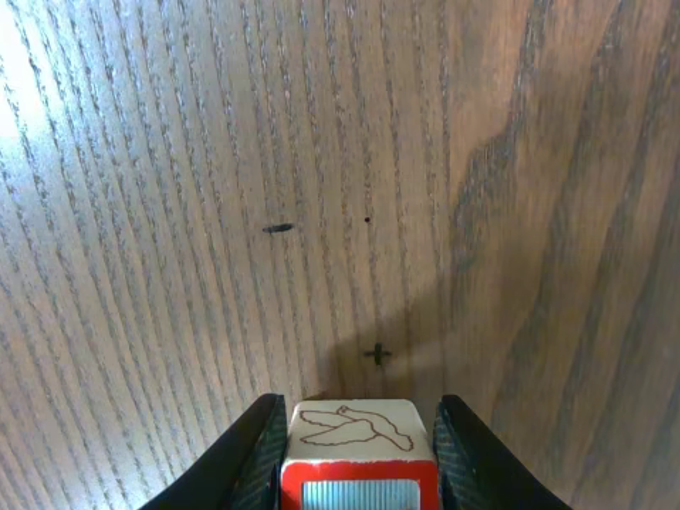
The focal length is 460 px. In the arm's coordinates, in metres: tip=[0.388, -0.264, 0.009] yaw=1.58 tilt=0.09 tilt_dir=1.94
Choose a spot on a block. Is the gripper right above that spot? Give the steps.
Block: at (352, 462)
Spot straight below the gripper: (351, 419)
Gap right in the image ≈ -0.001 m
Gap up in the image ≈ 0.001 m
Image right, in the arm's axes = (cos(yaw), sin(yaw)) = (cos(1.58), sin(1.58)) = (-0.009, 1.000)
Image up, in the arm's axes = (-sin(yaw), cos(yaw)) = (-1.000, -0.009)
Move = gap right × image right + gap up × image up = -0.001 × (-0.009, 1.000) + 0.001 × (-1.000, -0.009) = (-0.001, -0.001) m
Target = tip + move = (0.388, -0.264) + (-0.001, -0.001) = (0.387, -0.265) m
Length of the move = √((-0.001)² + (-0.001)²) = 0.001 m
Lined up (within 0.02 m)? 0.001 < 0.02, so yes
